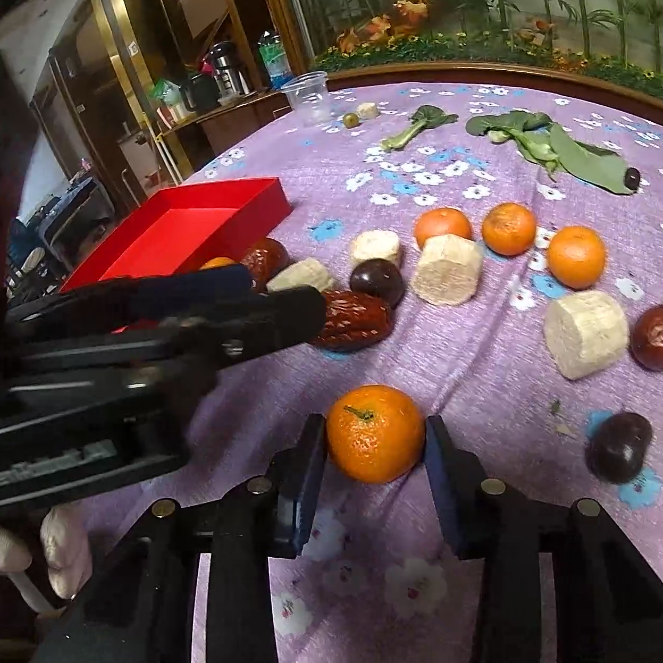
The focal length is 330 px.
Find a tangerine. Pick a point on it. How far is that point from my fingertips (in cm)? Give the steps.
Where the fingertips would meet: at (374, 429), depth ≈ 12.9 cm
Tangerine: at (375, 433), depth ≈ 10.3 cm
Ahead = object depth − fingertip depth = 10.3 − 12.9 = -2.6 cm
Right of the fingertips ≈ 0.0 cm
Down from the fingertips ≈ -0.6 cm
Total distance = √(ahead² + right² + down²) = √((-2.6)² + 0.0² + (-0.6)²) = 2.7 cm
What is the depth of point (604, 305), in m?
0.112
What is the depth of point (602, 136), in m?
0.289
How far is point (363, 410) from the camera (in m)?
0.108
